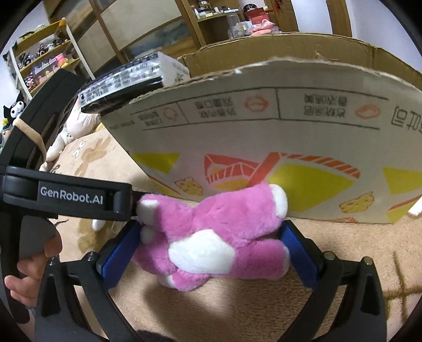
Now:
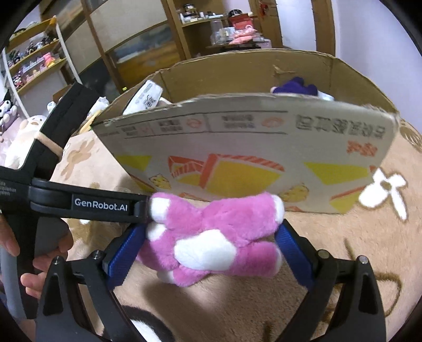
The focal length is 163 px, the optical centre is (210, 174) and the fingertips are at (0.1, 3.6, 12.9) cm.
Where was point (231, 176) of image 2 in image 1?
[292, 184]
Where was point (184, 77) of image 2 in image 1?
[211, 63]
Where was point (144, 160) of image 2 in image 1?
[169, 159]
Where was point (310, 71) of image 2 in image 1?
[352, 60]
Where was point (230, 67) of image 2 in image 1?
[267, 51]
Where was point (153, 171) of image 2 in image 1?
[182, 173]
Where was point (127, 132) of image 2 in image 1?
[146, 121]
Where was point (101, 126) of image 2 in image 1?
[111, 115]
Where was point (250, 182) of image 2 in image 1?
[313, 191]
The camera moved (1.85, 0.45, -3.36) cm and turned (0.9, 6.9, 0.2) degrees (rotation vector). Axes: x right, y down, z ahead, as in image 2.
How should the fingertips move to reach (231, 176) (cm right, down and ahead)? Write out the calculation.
In image 1: (292, 184)
Lens distortion: too large to triangulate
Estimated depth ≈ 11.8 cm
Right of the camera = (x − centre x) × depth ÷ focal length = (231 − 210) × 11.8 ÷ 163 = 1.5 cm
Down from the camera = (y − centre y) × depth ÷ focal length = (176 − 174) × 11.8 ÷ 163 = 0.1 cm
From the fingertips = (right, down, depth) − fingertips = (1.5, 0.1, 11.8) − (0.1, 3.6, 12.9) = (1.4, -3.5, -1.1) cm
Between the fingers? no
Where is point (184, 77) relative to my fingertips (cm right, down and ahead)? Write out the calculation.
In image 1: (211, 63)
Lens distortion: too large to triangulate
Estimated depth ≈ 20.0 cm
Right of the camera ≈ -3.6 cm
Down from the camera ≈ -13.9 cm
From the fingertips = (right, down, depth) − fingertips = (-3.6, -13.9, 20.0) − (0.1, 3.6, 12.9) = (-3.7, -17.5, 7.1) cm
Between the fingers? no
